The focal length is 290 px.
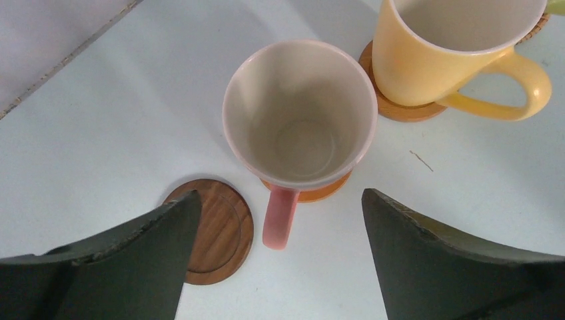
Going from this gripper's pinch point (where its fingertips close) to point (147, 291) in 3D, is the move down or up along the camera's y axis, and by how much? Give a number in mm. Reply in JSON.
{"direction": "down", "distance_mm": 23}

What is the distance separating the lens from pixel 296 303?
9.28 inches

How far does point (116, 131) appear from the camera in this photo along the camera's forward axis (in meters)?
0.281

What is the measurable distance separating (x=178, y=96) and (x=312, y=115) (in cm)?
13.6

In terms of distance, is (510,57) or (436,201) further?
(436,201)

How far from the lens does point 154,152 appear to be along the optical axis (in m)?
0.272

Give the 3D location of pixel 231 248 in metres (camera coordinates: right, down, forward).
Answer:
(-0.045, 0.075, 0.244)

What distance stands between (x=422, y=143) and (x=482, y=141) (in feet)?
0.163

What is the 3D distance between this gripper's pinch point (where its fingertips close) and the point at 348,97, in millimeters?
77

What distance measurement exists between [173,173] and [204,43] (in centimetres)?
13.4

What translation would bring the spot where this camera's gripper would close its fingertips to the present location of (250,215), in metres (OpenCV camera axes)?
(-0.028, 0.029, 0.100)

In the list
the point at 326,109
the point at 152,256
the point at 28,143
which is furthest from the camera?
the point at 28,143

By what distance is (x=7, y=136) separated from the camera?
0.962 feet

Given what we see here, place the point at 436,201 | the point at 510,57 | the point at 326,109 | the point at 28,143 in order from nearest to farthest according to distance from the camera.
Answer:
the point at 510,57
the point at 326,109
the point at 436,201
the point at 28,143

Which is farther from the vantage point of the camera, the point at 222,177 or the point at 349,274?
the point at 222,177

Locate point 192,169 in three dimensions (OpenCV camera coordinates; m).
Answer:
(-0.085, 0.008, 0.265)

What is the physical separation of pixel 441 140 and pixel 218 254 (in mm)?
216

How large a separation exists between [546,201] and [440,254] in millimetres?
229

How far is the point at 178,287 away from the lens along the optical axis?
11.7cm

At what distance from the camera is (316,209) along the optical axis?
247 millimetres

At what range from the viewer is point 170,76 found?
0.937 ft

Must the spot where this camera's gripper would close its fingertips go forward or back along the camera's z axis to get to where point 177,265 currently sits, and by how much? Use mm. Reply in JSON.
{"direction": "back", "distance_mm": 34}

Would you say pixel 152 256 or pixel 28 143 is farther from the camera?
pixel 28 143

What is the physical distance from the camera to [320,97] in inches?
8.05

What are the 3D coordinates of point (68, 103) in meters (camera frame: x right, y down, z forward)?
(-0.222, -0.059, 0.293)

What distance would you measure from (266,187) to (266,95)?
3.86 inches

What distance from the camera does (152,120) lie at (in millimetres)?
279
